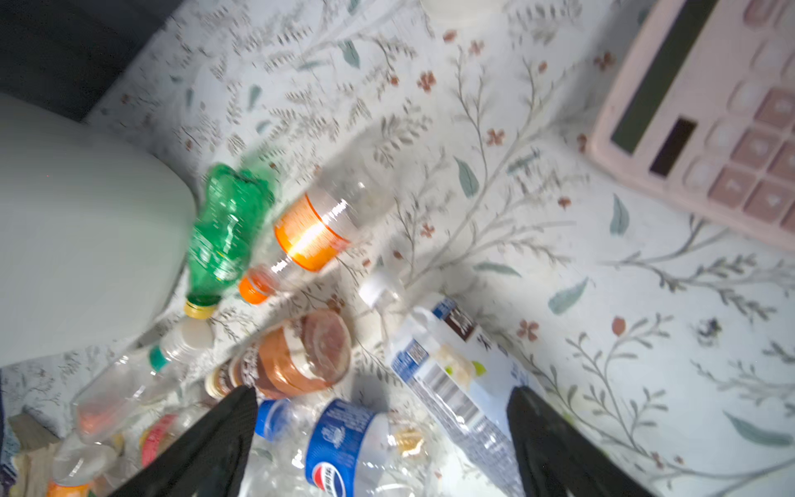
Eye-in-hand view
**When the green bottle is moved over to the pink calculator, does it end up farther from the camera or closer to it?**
Closer

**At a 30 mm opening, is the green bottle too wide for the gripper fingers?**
Yes

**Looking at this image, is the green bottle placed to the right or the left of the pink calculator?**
Left

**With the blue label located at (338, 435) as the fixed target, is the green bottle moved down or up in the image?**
Down

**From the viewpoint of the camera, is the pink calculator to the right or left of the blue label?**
Right

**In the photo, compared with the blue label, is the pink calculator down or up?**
Up

